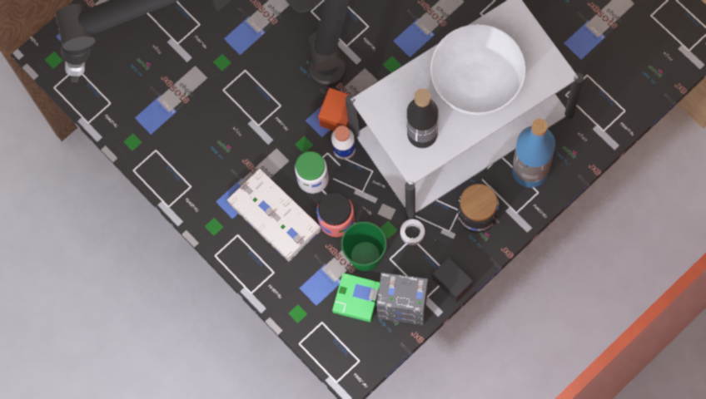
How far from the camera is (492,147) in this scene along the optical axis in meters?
3.720

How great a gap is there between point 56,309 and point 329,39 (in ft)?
3.796

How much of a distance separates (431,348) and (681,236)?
0.657 metres

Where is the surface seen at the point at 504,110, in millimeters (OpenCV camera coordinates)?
(295, -175, 3502)

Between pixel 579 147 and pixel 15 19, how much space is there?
1.201 meters

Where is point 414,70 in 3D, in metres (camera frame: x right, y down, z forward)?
(0.121, -0.255, 3.531)

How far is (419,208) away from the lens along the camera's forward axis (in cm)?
369.2

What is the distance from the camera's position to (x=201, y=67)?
3.799 metres

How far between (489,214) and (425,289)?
0.209 meters

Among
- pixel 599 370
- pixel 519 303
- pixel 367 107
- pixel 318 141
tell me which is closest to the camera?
pixel 599 370

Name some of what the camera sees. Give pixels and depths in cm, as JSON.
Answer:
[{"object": "cup", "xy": [364, 245], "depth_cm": 367.9}]

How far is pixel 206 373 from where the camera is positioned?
4.240 m

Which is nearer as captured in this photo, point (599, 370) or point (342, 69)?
point (599, 370)

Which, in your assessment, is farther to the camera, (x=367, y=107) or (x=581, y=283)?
(x=581, y=283)

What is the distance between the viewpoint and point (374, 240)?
11.994 ft

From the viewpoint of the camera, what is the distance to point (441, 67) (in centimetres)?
350.1

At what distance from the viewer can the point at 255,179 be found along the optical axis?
3.692 metres

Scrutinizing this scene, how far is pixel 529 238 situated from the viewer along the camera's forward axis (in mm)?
3674
